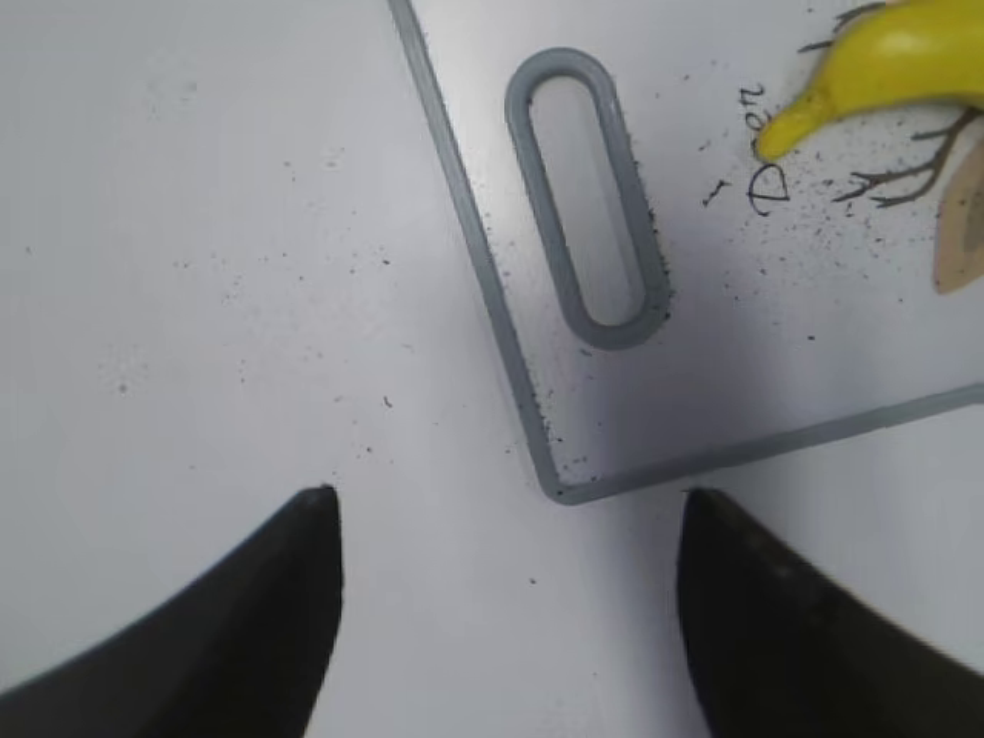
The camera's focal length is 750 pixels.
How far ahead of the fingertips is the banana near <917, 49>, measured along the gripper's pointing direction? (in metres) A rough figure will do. Approx. 0.15 m.
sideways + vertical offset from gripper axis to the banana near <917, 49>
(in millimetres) Move 127 mm to the right and 76 mm up.
